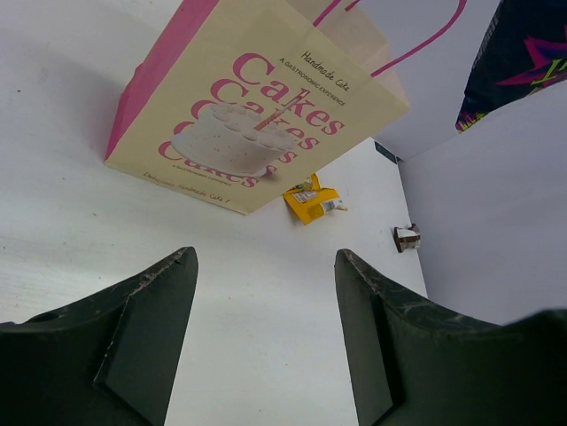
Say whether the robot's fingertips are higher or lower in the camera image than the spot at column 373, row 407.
higher
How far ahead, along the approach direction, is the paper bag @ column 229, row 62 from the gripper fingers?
19.5 cm
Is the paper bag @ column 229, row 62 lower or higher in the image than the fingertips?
higher
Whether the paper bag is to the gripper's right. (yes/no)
no
